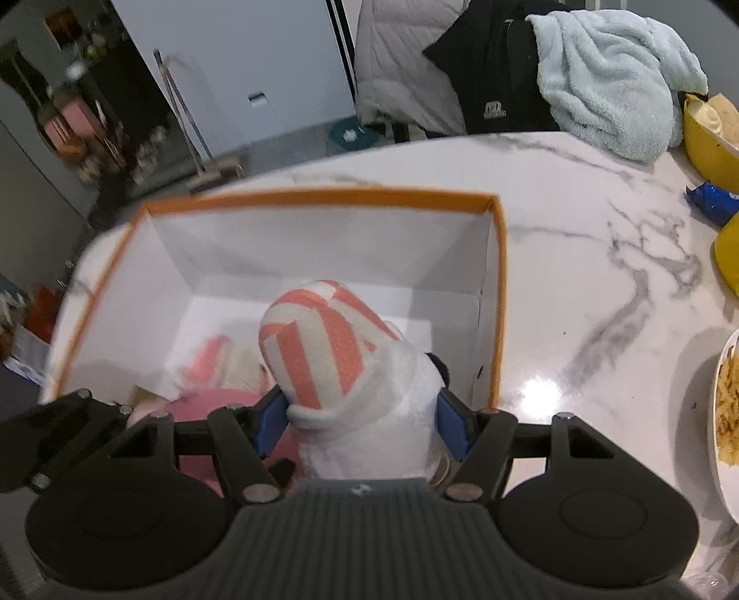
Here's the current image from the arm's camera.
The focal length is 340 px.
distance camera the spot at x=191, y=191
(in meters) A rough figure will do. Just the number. 1.58
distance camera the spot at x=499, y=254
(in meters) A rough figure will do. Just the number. 0.17
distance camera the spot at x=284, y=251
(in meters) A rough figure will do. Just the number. 0.28
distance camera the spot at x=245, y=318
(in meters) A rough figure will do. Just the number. 0.31
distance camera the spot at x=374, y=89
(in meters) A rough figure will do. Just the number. 0.65
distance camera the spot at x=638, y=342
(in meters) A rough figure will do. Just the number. 0.23
